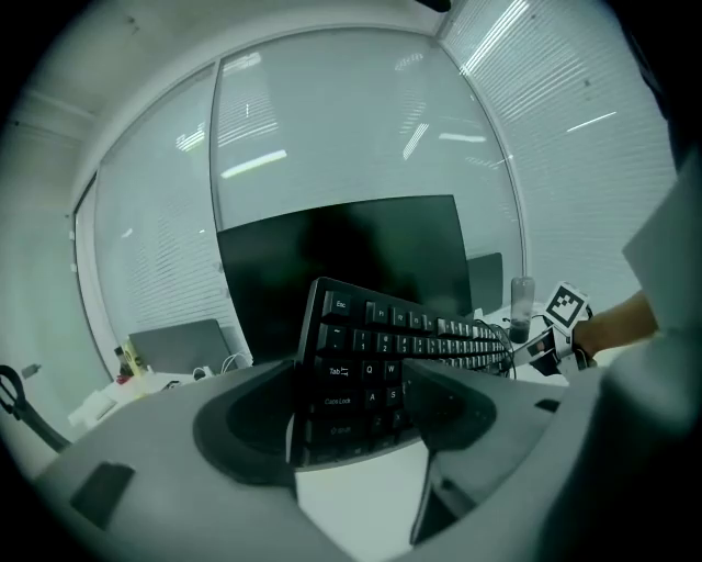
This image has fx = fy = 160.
point (239, 285) depth ... 29.7 cm
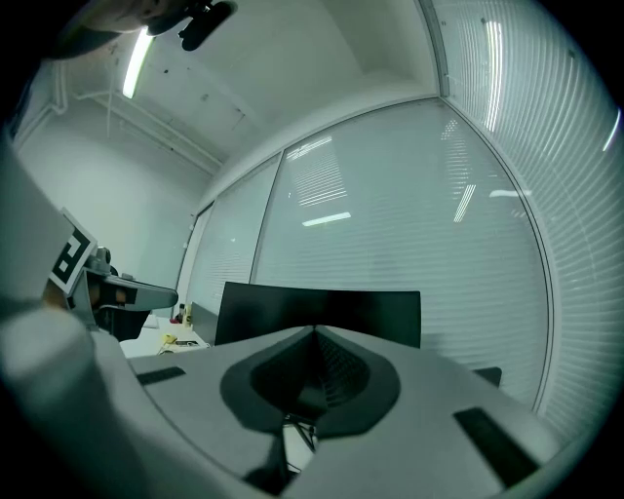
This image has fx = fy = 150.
the monitor at (317, 304) depth ... 35.4 cm
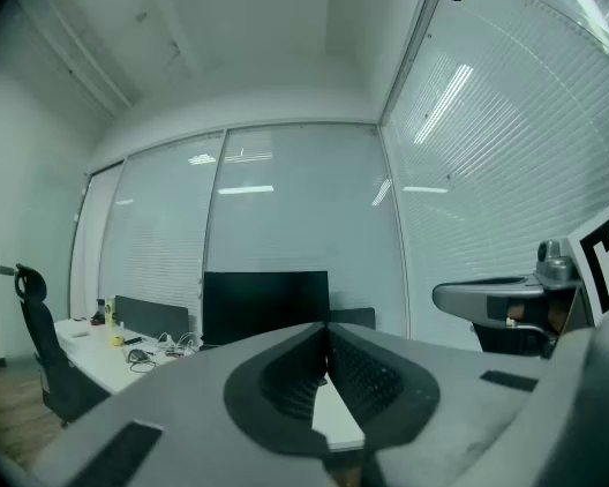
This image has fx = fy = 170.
point (225, 339) depth ... 73.0 cm
